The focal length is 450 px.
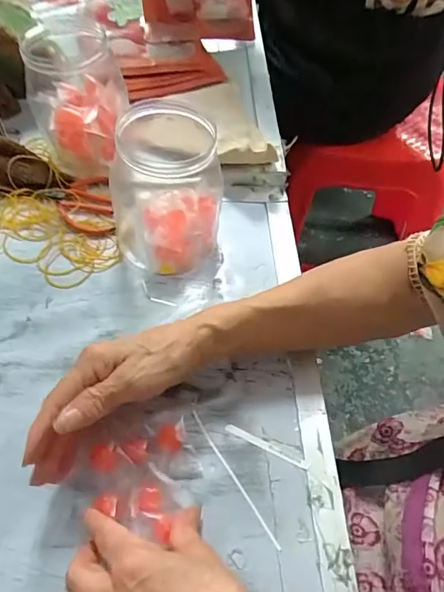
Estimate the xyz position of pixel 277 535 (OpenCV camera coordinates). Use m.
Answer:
(0.041, 0.179, 0.326)

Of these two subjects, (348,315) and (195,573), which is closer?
(195,573)

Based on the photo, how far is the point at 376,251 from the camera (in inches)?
15.13

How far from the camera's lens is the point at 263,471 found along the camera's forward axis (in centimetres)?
34.9

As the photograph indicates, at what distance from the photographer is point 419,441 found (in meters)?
0.388

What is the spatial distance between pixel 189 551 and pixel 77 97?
445 mm

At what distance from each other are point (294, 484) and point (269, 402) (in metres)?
0.069

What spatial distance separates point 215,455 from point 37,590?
15.8cm

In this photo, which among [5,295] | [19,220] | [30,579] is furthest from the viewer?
[19,220]

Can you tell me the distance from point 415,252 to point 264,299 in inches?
4.80

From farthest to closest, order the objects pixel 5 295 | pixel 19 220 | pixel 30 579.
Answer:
pixel 19 220 → pixel 5 295 → pixel 30 579

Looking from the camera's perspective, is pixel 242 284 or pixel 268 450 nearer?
pixel 268 450

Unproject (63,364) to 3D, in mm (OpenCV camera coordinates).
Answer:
(-140, 61, 398)

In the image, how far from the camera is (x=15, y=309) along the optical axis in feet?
1.404

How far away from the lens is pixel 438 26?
0.694 meters

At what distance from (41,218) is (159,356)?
0.249m

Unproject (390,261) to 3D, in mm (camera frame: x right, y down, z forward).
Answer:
(137, -27, 374)

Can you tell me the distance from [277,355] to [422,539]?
0.586ft

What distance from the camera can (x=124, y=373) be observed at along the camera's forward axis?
31.3cm

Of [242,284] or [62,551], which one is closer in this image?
[62,551]

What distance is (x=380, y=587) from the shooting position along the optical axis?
368 millimetres

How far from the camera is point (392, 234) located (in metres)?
1.347

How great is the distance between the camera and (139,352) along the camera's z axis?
1.060 ft
